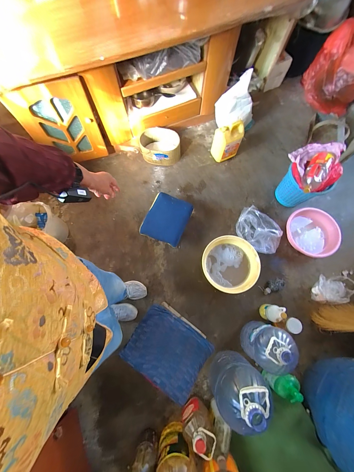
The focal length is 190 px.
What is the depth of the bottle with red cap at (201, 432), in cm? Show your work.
Edge pixels: (192, 397), (207, 460)
Actual size ≈ 30.8 cm
Size in the image = √((207 − 192)² + (460 − 397)²) = 65 px
Depth = focal length × actual size / size in the image = 190 × 30.8 / 65 = 90.0 cm
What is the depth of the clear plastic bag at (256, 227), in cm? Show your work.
Edge pixels: (239, 215), (278, 246)
Actual size ≈ 32.7 cm
Size in the image = √((278 − 239)² + (246 − 215)²) = 50 px
Depth = focal length × actual size / size in the image = 190 × 32.7 / 50 = 124.3 cm
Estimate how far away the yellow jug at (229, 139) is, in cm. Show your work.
Edge pixels: (241, 120), (216, 162)
Actual size ≈ 34.3 cm
Size in the image = √((241 − 216)² + (162 − 120)²) = 49 px
Depth = focal length × actual size / size in the image = 190 × 34.3 / 49 = 133.0 cm
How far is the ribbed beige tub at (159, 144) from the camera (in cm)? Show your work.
Edge pixels: (139, 146), (180, 146)
Actual size ≈ 30.6 cm
Size in the image = 180 − 139 = 41 px
Depth = focal length × actual size / size in the image = 190 × 30.6 / 41 = 141.8 cm
